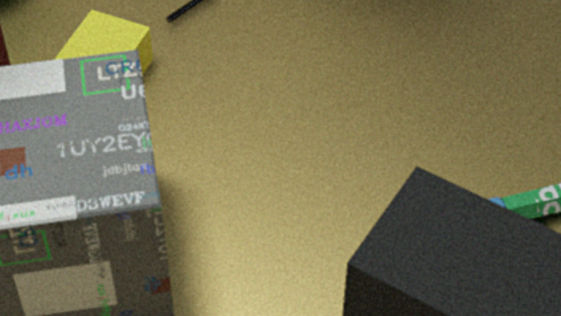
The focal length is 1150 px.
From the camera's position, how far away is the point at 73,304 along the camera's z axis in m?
0.35

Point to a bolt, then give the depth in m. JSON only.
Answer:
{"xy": [192, 3], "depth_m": 0.461}

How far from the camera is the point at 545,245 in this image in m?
0.34

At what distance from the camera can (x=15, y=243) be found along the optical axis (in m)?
0.32

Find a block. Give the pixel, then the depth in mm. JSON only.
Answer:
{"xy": [495, 312], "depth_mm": 323}

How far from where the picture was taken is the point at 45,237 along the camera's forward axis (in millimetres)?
325

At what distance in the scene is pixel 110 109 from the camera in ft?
1.13

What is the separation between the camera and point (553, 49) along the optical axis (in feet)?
1.48

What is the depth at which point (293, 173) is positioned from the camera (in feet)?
1.35
